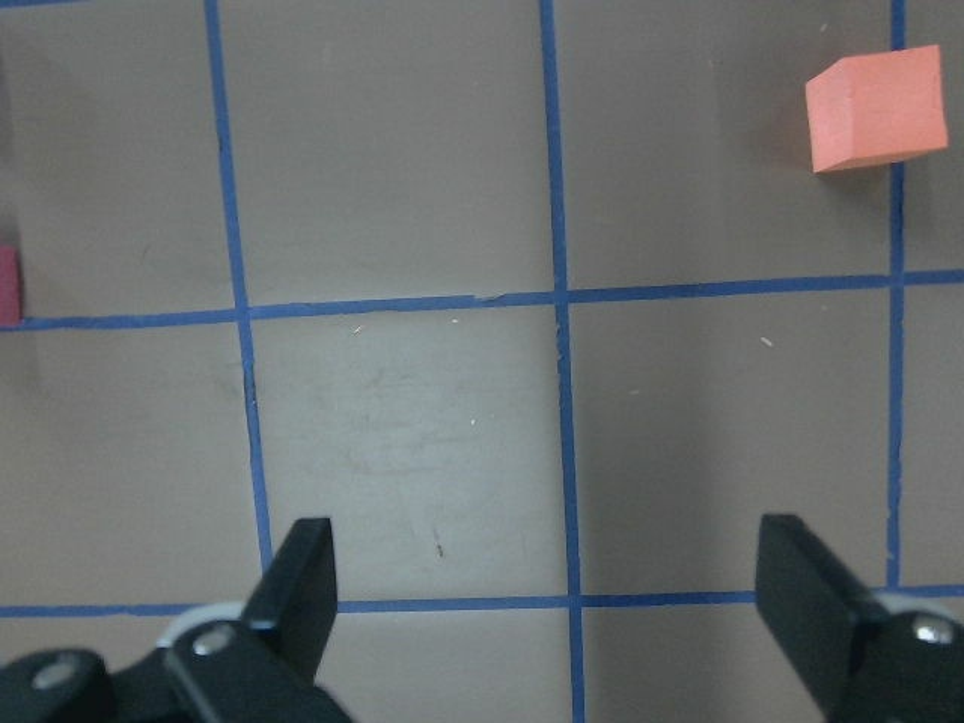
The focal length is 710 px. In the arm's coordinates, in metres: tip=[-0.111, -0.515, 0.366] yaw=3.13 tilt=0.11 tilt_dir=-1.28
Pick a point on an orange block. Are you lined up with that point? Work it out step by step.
Orange block: at (875, 106)
Going straight down, the gripper lands at: (538, 361)
Offset right in the picture: about 0.211 m
Offset up in the picture: about 0.163 m
Picture right, in the arm's axes = (cos(yaw), sin(yaw)) = (cos(3.13), sin(3.13)) = (-1.000, 0.012)
Picture up, in the arm's axes = (-sin(yaw), cos(yaw)) = (-0.012, -1.000)
Move = offset right * picture right + offset up * picture up = 0.211 * (-1.000, 0.012) + 0.163 * (-0.012, -1.000) = (-0.213, -0.160) m
New position = tip + move = (-0.111, -0.515) + (-0.213, -0.160) = (-0.324, -0.675) m
Distance to move = sqrt((-0.213)^2 + (-0.160)^2) = 0.266 m
Lined up (within 0.02 m)? 0.266 >= 0.02, so no
